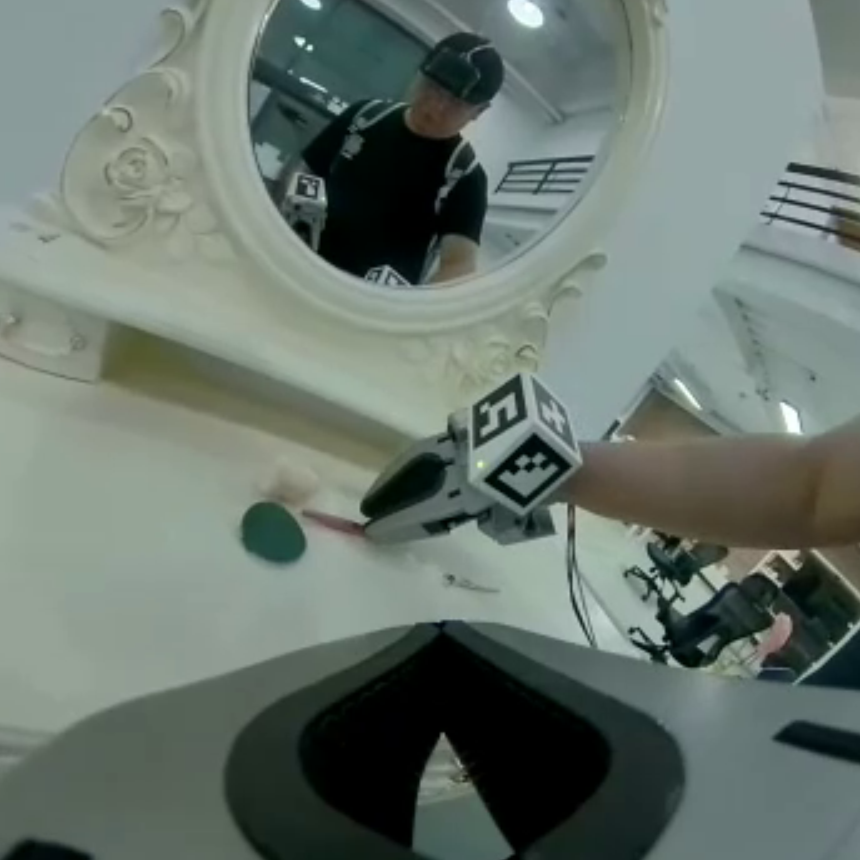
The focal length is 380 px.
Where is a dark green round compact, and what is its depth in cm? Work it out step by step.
Position in the image: (271, 533)
Edges: (243, 517), (303, 547)
Span in the image = √((303 - 243)² + (547 - 517)²) = 67 px
Real span ≈ 5.5 cm
Distance = focal length · real span / span in the image = 380 · 5.5 / 67 = 31.2 cm
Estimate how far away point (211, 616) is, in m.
0.21
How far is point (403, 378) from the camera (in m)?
0.52
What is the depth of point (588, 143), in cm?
347.2
